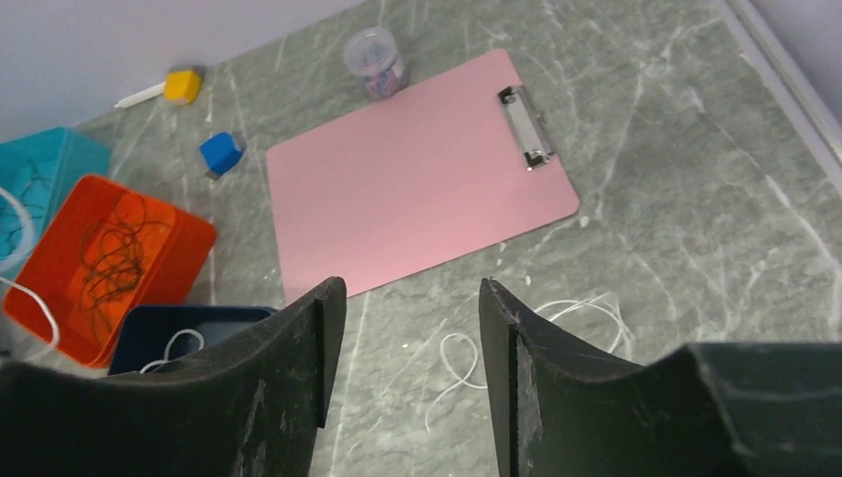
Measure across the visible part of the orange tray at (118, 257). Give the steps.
Physical size: about 20.0 cm
Opposite edges: (61, 350), (156, 199)
Size in the image = sqrt((156 - 61)^2 + (350 - 199)^2) = 178 px
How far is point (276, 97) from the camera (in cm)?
55.7
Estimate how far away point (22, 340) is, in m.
0.54
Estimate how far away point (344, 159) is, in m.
0.49
